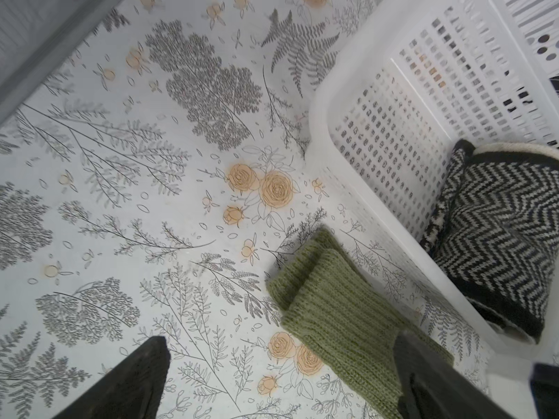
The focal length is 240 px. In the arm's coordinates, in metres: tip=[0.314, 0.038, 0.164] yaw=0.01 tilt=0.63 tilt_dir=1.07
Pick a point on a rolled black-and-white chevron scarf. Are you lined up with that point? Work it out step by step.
Rolled black-and-white chevron scarf: at (504, 232)
Where the gripper would land if lowered vertically: (225, 273)
Error right in the image ≈ 0.291 m
Error up in the image ≈ 0.040 m
Image right, in the arm's axes = (cos(yaw), sin(yaw)) = (cos(0.01), sin(0.01)) = (1.000, 0.010)
Image up, in the arm's axes = (-sin(yaw), cos(yaw)) = (-0.010, 1.000)
Move = error right × image right + error up × image up = 0.291 × (1.000, 0.010) + 0.040 × (-0.010, 1.000) = (0.291, 0.043) m
Goal = tip + move = (0.314, 0.038) + (0.291, 0.043) = (0.605, 0.081) m
Length of the move = √(0.291² + 0.043²) = 0.294 m
Lined up (within 0.02 m)? 0.294 ≥ 0.02, so no
